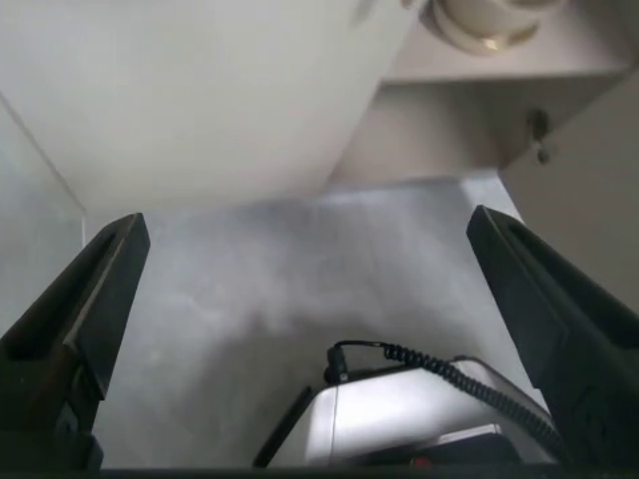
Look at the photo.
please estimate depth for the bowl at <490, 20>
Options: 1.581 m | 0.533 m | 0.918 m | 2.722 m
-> 0.533 m
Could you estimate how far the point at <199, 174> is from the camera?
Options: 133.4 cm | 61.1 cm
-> 61.1 cm
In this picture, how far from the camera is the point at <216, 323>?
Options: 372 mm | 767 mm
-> 767 mm
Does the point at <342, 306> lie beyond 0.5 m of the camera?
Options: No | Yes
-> Yes
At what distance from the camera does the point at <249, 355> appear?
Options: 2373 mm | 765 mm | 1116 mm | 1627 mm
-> 765 mm
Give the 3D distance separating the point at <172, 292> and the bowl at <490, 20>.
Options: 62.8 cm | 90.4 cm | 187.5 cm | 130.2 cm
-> 62.8 cm
